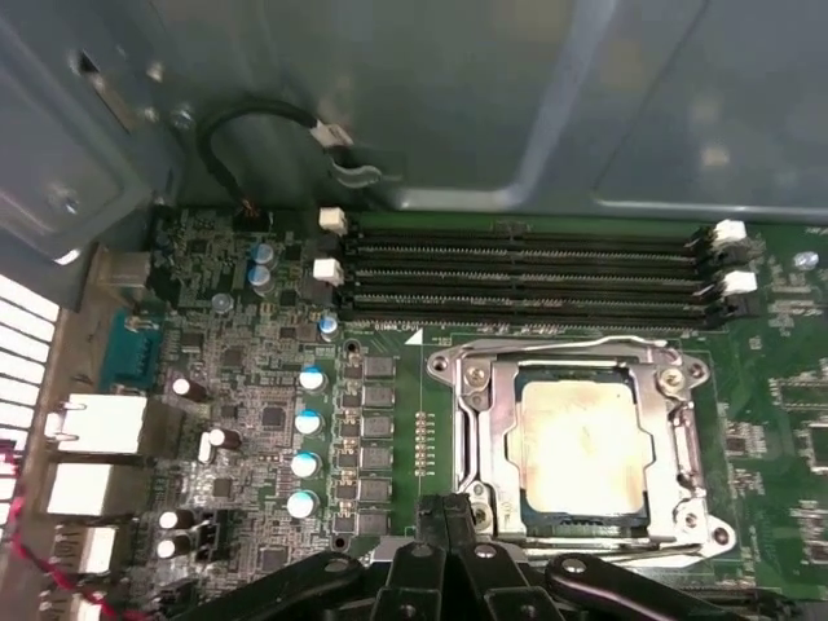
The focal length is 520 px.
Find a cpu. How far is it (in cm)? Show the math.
Position in the image: (577, 448)
Edge pixels: (507, 447), (651, 447)
Span in the image = 651 - 507 = 144 px
Physical span: about 4.9 cm
Depth = focal length * physical span / span in the image = 520 * 4.9 / 144 = 17.7 cm
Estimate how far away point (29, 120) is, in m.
0.11
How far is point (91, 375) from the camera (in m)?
0.17
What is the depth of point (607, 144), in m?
0.17
